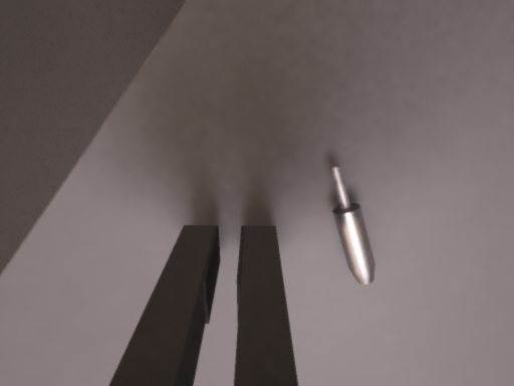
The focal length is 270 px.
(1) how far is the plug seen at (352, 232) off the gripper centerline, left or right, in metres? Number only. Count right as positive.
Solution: +0.049
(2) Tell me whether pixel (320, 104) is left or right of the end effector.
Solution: right
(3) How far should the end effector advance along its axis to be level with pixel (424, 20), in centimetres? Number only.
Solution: 0.9
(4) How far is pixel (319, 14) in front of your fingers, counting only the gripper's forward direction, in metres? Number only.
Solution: 0.015
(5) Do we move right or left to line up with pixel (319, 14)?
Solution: right
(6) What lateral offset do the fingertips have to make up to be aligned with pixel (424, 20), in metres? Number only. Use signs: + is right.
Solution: +0.070
